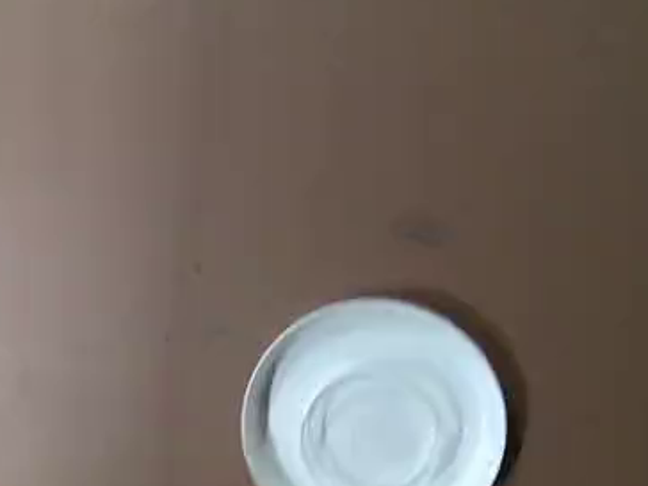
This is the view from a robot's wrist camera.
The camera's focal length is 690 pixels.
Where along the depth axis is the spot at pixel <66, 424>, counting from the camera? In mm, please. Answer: The depth is 509 mm.
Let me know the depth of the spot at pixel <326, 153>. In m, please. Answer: 0.491 m or so.
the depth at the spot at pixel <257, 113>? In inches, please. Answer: The depth is 19.4 in.
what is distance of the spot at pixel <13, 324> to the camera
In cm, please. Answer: 50.7 cm.
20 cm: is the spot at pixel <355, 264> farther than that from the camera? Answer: Yep.
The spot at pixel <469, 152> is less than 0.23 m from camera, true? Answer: Nope.
